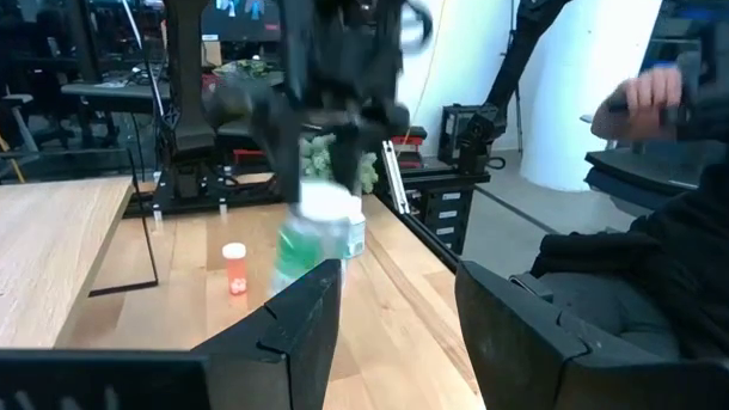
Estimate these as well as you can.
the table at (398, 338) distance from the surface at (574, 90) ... 365 cm
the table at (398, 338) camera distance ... 43 cm
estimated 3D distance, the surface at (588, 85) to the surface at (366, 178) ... 338 cm
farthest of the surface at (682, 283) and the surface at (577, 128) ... the surface at (577, 128)
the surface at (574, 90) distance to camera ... 338 cm
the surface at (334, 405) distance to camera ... 35 cm
